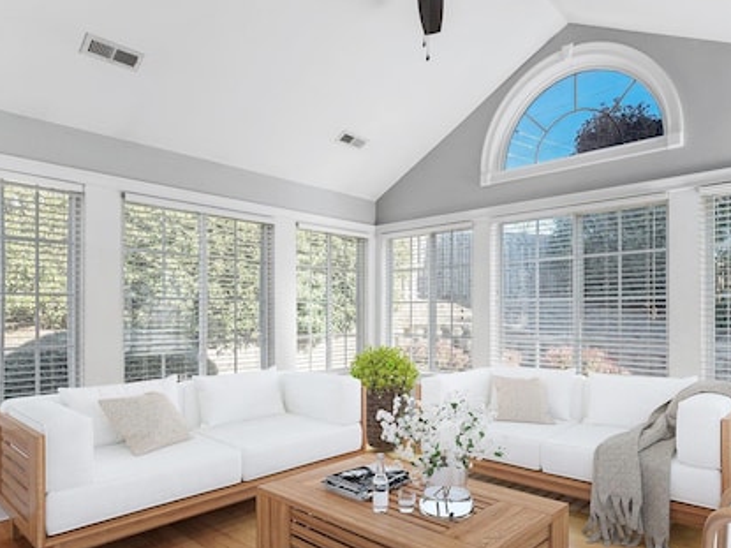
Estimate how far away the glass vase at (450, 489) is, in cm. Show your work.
Edge pixels: (419, 504), (473, 504)
Real size ≈ 24.1 cm
Size in pixels = 473 - 419 = 54 px
Focal length ≈ 560 px
Distance from the camera = focal length · real size / size in pixels = 560 · 24.1 / 54 = 249.9 cm
